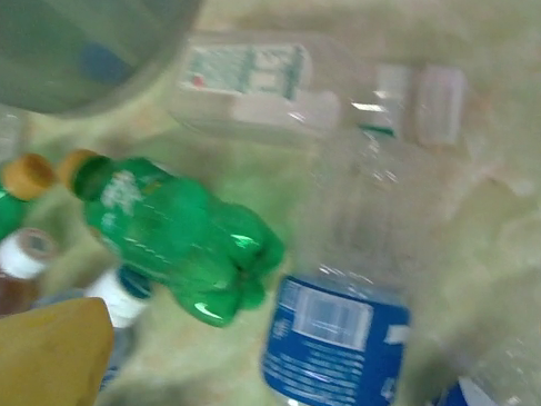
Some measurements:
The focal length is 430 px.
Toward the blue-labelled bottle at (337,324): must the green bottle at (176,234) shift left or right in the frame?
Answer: Right.
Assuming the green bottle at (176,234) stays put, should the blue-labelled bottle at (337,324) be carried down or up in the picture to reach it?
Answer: Up.
